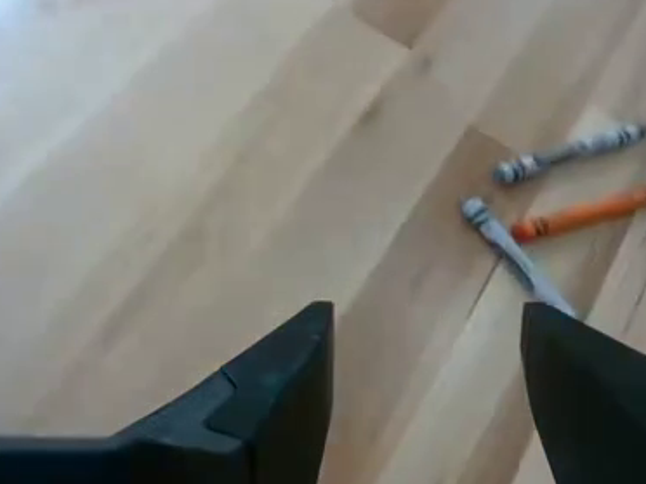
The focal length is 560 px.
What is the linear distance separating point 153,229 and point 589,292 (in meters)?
0.185

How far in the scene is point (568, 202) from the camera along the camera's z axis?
24.9 centimetres

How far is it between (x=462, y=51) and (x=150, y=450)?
0.273 metres

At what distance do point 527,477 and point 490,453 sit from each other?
1.6 cm

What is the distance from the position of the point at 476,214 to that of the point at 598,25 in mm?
145

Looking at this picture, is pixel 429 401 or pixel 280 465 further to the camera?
pixel 429 401

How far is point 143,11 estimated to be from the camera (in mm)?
268

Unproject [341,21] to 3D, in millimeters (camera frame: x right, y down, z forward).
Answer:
(9, -109, 275)

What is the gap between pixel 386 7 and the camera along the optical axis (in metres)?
0.281

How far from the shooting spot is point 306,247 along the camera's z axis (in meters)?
0.233

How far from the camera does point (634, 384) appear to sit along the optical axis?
0.225 feet

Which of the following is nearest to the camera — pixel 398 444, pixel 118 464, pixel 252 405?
pixel 118 464

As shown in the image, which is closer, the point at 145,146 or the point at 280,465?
the point at 280,465

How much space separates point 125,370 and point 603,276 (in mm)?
199

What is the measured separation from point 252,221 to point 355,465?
0.103 metres

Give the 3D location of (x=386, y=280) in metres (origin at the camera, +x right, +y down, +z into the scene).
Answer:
(0.027, 0.016, 0.230)

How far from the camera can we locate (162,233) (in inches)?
9.10

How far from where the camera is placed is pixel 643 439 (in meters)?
0.063

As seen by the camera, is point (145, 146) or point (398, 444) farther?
point (145, 146)

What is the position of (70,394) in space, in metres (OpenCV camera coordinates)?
(-0.088, 0.054, 0.208)

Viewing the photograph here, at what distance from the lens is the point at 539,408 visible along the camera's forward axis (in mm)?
94

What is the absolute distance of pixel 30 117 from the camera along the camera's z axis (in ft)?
0.803

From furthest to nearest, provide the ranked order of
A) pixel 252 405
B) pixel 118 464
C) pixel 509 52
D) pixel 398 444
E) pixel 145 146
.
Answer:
pixel 509 52 → pixel 145 146 → pixel 398 444 → pixel 252 405 → pixel 118 464
